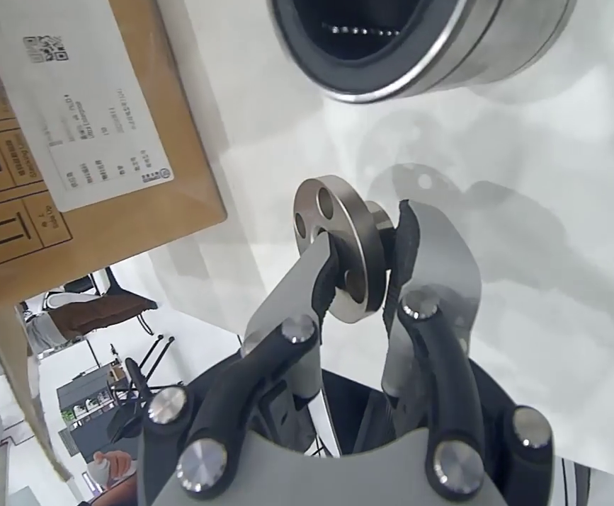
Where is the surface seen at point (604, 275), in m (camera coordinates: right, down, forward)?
(0.100, 0.008, 0.100)

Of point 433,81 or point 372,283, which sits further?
point 372,283

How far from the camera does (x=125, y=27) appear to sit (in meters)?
0.228

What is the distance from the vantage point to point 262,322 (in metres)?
0.095

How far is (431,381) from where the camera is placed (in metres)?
0.070

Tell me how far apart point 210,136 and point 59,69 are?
96 mm

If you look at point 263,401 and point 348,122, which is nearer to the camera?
point 263,401

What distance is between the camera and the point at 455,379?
69 mm

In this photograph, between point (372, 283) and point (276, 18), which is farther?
point (372, 283)

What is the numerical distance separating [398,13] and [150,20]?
0.224 m

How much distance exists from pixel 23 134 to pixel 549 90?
26.6cm

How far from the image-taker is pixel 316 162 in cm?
18.4

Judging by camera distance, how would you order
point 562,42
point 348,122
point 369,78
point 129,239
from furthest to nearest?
point 129,239 → point 348,122 → point 562,42 → point 369,78

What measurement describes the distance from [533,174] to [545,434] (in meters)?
0.083

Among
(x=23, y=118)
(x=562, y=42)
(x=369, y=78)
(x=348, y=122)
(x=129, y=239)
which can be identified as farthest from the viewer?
(x=129, y=239)

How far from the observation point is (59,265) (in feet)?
0.735

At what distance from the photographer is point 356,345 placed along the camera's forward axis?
0.749 ft

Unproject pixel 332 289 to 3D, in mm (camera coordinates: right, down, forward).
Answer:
(9, 12, 115)

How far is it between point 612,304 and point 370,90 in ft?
0.367

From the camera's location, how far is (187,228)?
270 mm

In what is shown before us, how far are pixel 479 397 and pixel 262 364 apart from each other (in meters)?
0.051

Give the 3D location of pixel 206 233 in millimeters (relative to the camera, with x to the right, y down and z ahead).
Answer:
(-96, -19, 339)

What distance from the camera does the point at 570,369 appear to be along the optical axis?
121 millimetres
